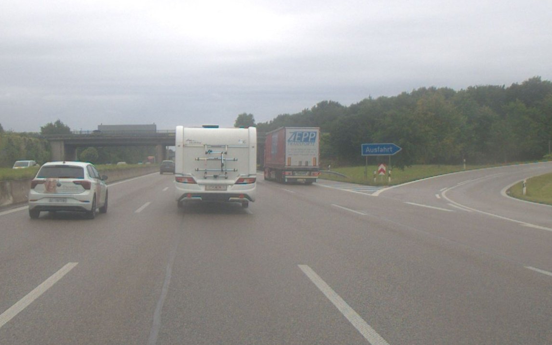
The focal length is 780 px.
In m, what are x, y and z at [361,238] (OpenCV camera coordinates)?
(1.73, 1.29, 16.21)

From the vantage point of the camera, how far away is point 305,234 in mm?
16980

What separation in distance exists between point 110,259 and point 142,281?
2.15 meters

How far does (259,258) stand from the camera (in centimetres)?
1260

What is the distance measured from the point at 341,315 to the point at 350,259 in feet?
15.9

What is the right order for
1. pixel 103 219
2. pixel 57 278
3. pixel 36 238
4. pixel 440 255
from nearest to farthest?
pixel 57 278 → pixel 440 255 → pixel 36 238 → pixel 103 219

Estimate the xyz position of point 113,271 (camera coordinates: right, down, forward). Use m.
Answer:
(-2.27, 1.33, 10.83)

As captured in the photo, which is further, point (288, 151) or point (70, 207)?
point (288, 151)

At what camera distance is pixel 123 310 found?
7.97m

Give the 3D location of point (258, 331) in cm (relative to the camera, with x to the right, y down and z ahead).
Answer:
(-16, 140, 724)

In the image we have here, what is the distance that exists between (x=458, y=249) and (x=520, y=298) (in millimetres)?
5304

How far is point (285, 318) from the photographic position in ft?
25.6

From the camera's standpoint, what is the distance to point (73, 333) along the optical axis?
6988mm

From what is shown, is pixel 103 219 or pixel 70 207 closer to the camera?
pixel 70 207

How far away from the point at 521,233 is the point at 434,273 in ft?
24.8

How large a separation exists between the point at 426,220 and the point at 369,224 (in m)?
2.54

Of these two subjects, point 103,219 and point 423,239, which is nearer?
point 423,239

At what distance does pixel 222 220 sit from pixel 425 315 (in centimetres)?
1282

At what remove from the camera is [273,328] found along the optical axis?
732 cm

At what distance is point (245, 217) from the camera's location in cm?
2212

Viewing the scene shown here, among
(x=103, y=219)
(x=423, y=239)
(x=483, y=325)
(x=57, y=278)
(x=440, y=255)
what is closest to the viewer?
(x=483, y=325)

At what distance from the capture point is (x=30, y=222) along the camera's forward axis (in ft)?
62.0

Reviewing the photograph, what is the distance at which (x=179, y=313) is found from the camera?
803cm
